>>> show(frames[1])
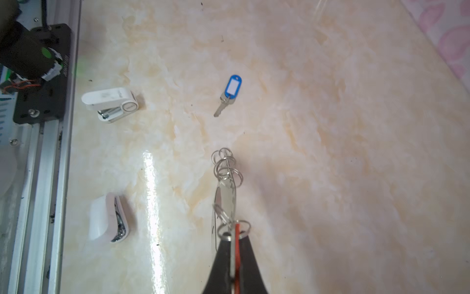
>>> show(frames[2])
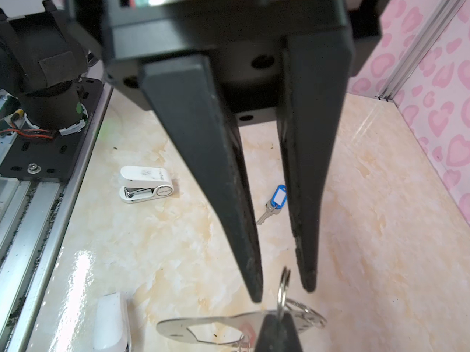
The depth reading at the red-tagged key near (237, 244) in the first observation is 8.0 cm.
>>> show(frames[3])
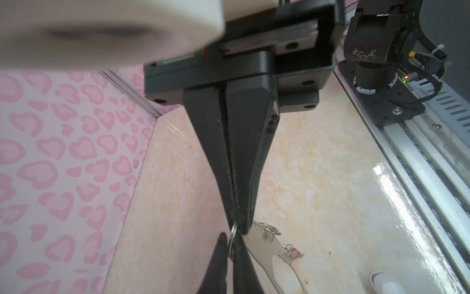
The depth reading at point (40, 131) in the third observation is 45.2 cm.
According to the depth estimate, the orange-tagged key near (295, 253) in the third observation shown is 28.3 cm from the camera.
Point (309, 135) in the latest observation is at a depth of 37.3 cm.
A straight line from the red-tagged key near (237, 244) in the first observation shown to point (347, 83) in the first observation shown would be 34.8 cm long.
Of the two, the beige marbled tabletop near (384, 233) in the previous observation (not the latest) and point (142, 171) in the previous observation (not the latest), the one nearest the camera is point (142, 171) in the previous observation (not the latest).
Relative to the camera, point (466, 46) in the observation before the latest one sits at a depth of 51.6 cm.
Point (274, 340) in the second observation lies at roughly 7.5 cm from the camera.
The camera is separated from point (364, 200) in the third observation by 27.2 cm.
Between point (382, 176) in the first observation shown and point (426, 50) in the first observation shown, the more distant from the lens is point (426, 50) in the first observation shown.
